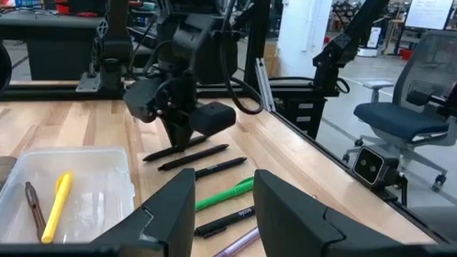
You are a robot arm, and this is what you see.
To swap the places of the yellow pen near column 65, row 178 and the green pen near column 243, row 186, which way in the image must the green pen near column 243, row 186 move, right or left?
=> Left.
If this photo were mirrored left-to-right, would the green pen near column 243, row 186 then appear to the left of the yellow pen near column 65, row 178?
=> Yes.
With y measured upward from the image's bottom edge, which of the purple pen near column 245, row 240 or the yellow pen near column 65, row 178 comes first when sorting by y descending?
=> The yellow pen.
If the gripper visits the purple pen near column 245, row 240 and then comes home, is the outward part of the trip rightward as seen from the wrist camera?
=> Yes.
